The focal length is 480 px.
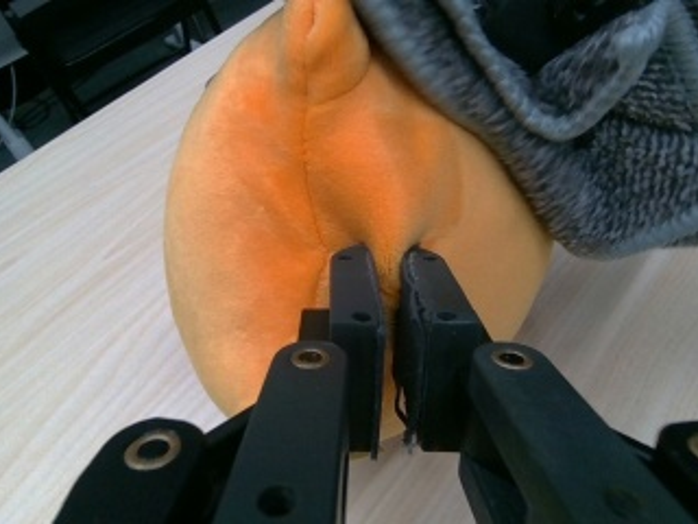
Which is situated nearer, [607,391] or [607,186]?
[607,186]

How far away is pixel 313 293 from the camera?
11.1 cm

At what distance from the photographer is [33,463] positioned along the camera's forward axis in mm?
200

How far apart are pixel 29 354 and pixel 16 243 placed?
9.9 cm

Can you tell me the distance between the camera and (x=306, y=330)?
89mm

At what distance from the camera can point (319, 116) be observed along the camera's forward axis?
0.119 metres

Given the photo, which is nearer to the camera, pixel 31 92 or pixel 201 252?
pixel 201 252

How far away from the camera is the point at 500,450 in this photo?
6.3 cm

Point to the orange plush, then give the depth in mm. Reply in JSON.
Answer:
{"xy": [251, 219], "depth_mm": 109}

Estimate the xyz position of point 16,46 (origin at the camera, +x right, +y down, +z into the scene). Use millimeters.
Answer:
(-1045, -675, 1461)

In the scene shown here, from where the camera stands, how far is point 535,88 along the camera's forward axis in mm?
114

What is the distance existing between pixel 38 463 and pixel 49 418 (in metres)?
0.021

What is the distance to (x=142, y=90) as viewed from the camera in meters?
0.407

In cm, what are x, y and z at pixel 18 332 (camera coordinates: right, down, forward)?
(-17.8, 3.8, 25.0)

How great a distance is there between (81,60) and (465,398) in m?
1.314

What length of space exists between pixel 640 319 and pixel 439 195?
5.14 inches

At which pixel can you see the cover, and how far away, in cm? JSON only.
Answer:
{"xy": [587, 132], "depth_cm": 12.0}

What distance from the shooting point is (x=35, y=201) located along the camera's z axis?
1.071 feet
